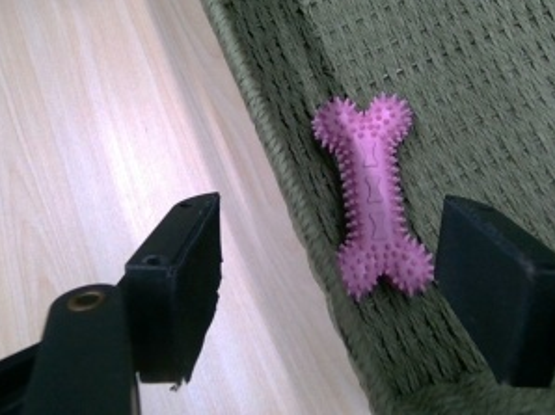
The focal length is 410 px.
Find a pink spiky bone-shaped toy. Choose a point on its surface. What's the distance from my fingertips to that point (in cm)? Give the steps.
Where the fingertips would meet: at (321, 215), depth ≈ 11.2 cm
Pink spiky bone-shaped toy: at (373, 194), depth ≈ 22.6 cm
Forward = object depth - fingertip depth = 22.6 - 11.2 = 11.4 cm
Right of the fingertips ≈ 3.8 cm
Down from the fingertips ≈ -0.5 cm
Distance = √(forward² + right² + down²) = √(11.4² + 3.8² + (-0.5)²) = 12.0 cm
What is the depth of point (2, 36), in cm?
30.7
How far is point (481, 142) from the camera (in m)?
0.255
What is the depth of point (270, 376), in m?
0.245
